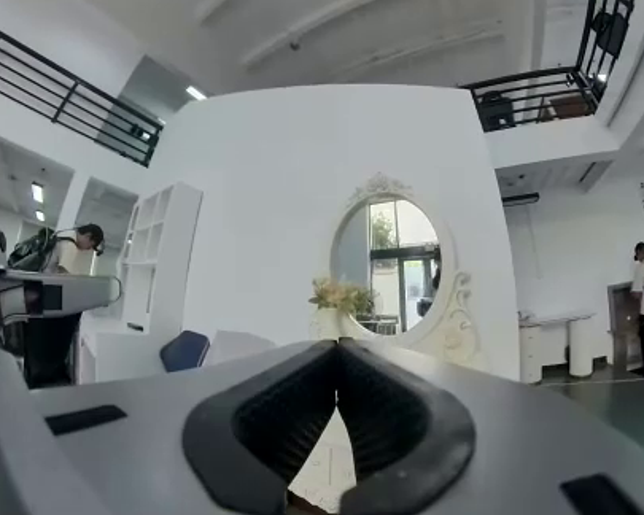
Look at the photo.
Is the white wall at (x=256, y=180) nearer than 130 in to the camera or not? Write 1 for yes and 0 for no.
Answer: 1
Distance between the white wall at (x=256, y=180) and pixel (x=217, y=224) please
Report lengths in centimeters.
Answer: My estimate is 43 cm.
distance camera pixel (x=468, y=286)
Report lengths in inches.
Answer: About 29 in.
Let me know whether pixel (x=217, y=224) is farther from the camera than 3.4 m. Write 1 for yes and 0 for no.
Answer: 0
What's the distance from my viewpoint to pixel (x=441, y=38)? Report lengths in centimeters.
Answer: I'd say 309 cm.
